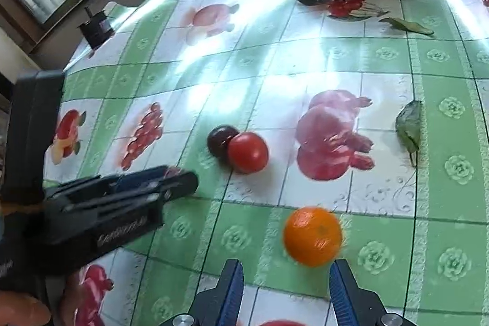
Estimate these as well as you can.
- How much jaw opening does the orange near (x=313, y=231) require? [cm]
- Roughly 3.5 cm.
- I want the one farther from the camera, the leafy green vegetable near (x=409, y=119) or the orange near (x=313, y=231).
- The leafy green vegetable.
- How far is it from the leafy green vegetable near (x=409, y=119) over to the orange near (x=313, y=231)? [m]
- Roughly 0.119 m.
